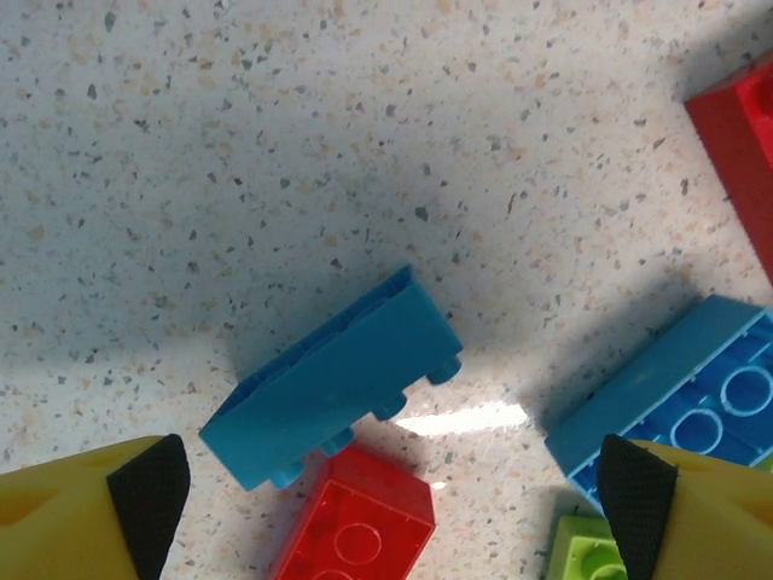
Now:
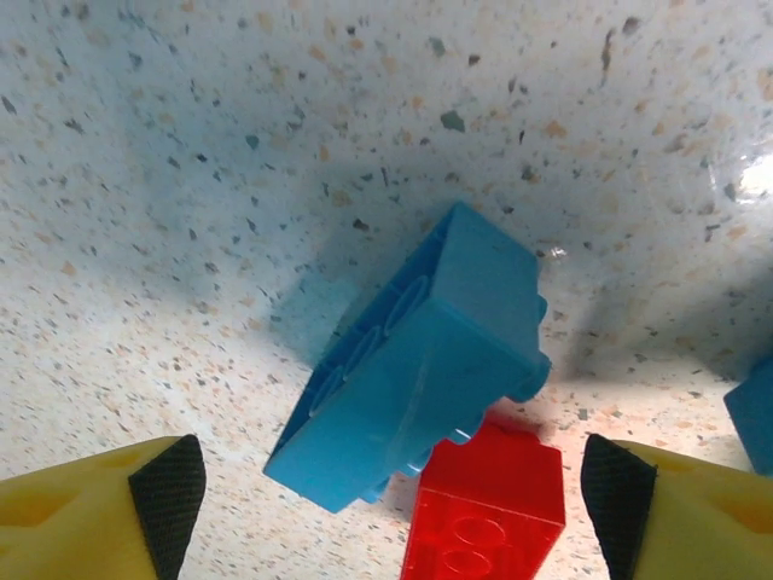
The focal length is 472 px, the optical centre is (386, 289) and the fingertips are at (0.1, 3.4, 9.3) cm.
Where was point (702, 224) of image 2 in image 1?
[543, 316]
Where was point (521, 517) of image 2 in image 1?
[403, 517]
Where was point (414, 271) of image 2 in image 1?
[375, 296]
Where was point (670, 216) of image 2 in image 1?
[527, 306]
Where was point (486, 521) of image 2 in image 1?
[374, 521]
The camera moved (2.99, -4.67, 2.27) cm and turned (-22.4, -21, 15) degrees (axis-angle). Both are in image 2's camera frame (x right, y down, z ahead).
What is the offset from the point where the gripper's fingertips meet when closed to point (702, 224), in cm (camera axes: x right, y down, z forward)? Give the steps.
In image 1: (543, 316)
Lens distortion: small
With the camera's turn undone = (543, 316) rotated by (22.4, 21, -15) degrees = (773, 22)
Disparity in y = 22 - 224 = -202 px
Pixels from centre = 22 - 289 = -267 px
Depth = (focal length * move down - pixels from centre * move ahead) / disparity = (472 * (-4.67) - (-267) * 2.27) / (-202) = (-2204.24 - (-606.09)) / (-202) = -1598.15 / (-202) = 7.9 cm
Right of the camera = (x - centre x) * depth / focal length = (702 - 386) * 7.9 / 472 = 5.3 cm
Down from the camera = (y - centre y) * depth / focal length = (224 - 289) * 7.9 / 472 = -1.1 cm
From the fingertips = (right, down, depth) - fingertips = (5.3, -1.1, 7.9) - (0.1, 3.4, 9.3) = (5.2, -4.5, -1.4) cm
If I closed now, would that point be between the fingertips? no
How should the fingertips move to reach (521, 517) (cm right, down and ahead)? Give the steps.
In image 1: (403, 517)
Lens distortion: small
With the camera's turn undone = (403, 517) rotated by (22.4, 21, -15) degrees = (612, 294)
Disparity in y = 294 - 517 = -223 px
Pixels from centre = 294 - 289 = 5 px
Depth = (focal length * move down - pixels from centre * move ahead) / disparity = (472 * (-4.67) - 5 * 2.27) / (-223) = (-2204.24 - 11.35) / (-223) = -2215.59 / (-223) = 9.9 cm
Right of the camera = (x - centre x) * depth / focal length = (521 - 386) * 9.9 / 472 = 2.8 cm
Down from the camera = (y - centre y) * depth / focal length = (517 - 289) * 9.9 / 472 = 4.8 cm
From the fingertips = (right, down, depth) - fingertips = (2.8, 4.8, 9.9) - (0.1, 3.4, 9.3) = (2.7, 1.4, 0.6) cm
If I closed now, would that point be between the fingertips? maybe
